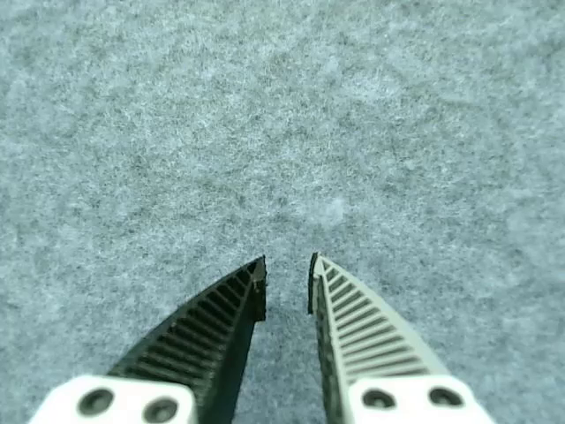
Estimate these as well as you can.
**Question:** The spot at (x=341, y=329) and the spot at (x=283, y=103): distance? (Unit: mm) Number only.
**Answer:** 83

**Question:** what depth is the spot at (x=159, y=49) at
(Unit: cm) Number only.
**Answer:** 15.1

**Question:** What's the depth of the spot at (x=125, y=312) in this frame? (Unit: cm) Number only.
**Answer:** 14.3

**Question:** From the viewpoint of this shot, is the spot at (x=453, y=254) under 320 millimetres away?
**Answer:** yes

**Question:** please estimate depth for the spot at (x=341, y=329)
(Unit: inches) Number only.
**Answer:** 3.7

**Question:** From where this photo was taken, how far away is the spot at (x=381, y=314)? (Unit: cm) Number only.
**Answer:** 9.7

